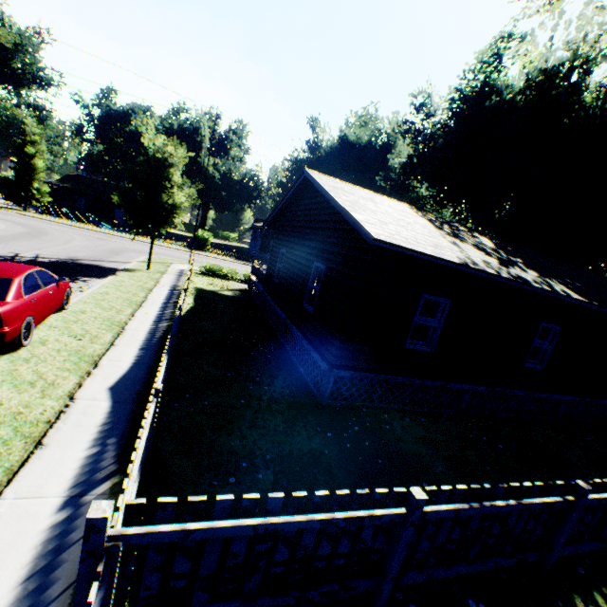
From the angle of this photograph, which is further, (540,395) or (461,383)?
(540,395)

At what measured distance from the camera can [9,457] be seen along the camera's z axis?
4.26 metres

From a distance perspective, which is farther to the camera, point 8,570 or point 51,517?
point 51,517

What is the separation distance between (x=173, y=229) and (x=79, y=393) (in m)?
69.6

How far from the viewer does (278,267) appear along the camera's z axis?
15.1m

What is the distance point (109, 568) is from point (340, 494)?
2.07 m

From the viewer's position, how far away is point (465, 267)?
6.93 metres

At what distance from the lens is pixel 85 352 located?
7.52 m

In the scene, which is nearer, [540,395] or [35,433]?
[35,433]

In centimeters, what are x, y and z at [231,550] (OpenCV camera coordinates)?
(-69, 237, 291)

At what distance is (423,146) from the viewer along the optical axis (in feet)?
106

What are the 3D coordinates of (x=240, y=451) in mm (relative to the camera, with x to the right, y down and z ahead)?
(-1181, 2780, 5684)

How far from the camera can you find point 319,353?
8766 millimetres

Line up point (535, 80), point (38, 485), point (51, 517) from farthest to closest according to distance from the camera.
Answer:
1. point (535, 80)
2. point (38, 485)
3. point (51, 517)

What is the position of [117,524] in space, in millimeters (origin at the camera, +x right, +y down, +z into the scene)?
(-1723, 2048, 2807)

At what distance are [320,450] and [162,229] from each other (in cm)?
1653

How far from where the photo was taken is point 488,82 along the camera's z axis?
2550cm

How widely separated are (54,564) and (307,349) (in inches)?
269

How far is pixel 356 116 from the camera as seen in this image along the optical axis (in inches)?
2751

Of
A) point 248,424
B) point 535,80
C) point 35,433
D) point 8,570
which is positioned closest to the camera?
point 8,570

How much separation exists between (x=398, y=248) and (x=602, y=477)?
8790 millimetres

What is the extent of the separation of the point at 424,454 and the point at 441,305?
40.8 ft

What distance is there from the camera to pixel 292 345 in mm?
12328
